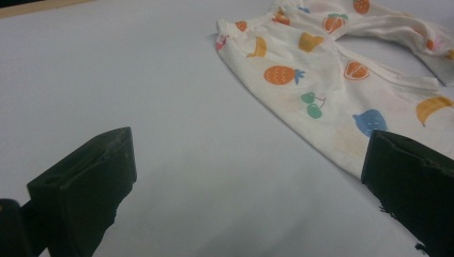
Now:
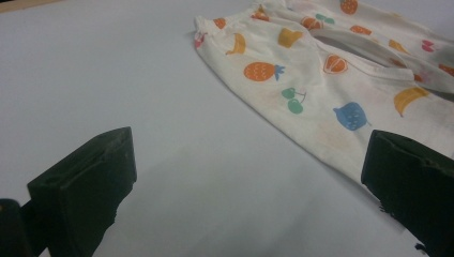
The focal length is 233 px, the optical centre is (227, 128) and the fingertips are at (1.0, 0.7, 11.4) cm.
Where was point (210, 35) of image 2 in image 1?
[232, 38]
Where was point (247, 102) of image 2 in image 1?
[267, 105]
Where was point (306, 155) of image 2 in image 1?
[324, 160]
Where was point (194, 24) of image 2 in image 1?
[216, 26]
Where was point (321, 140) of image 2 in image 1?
[339, 146]
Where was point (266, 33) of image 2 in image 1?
[286, 37]
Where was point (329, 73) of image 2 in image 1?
[349, 79]
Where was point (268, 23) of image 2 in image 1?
[288, 26]
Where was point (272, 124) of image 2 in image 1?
[291, 128]
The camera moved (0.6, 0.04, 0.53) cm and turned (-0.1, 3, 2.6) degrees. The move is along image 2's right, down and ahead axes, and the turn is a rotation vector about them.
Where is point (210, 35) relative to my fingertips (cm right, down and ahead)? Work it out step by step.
Match in image 1: (232, 38)
Lens distortion: small
Without the rotation = (232, 38) rotated by (0.1, -3, -2.6) degrees = (216, 38)
Shift in x = 216 − 210 = 6 px, too small to triangulate
Estimated depth ≈ 26.3 cm
Right of the camera ≈ -1.8 cm
Down from the camera ≈ -10.6 cm
Offset = (right, down, depth) − fingertips = (-1.8, -10.6, 26.3) − (1.0, 0.7, 11.4) = (-2.8, -11.3, 14.9) cm
Between the fingers? no
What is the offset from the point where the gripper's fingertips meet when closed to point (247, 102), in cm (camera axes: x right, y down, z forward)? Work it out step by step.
Match in image 1: (267, 105)
Lens distortion: small
Without the rotation = (267, 105) rotated by (0.1, -3, -2.6) degrees = (253, 103)
Shift in x = 253 − 247 = 6 px, too small to triangulate
Estimated depth ≈ 20.6 cm
Right of the camera = (x − centre x) × depth ÷ focal length = (247 − 227) × 20.6 ÷ 233 = 1.8 cm
Down from the camera = (y − centre y) × depth ÷ focal length = (102 − 128) × 20.6 ÷ 233 = -2.3 cm
Offset = (right, down, depth) − fingertips = (1.8, -2.3, 20.6) − (1.0, 0.7, 11.4) = (0.8, -3.0, 9.2) cm
Between the fingers? no
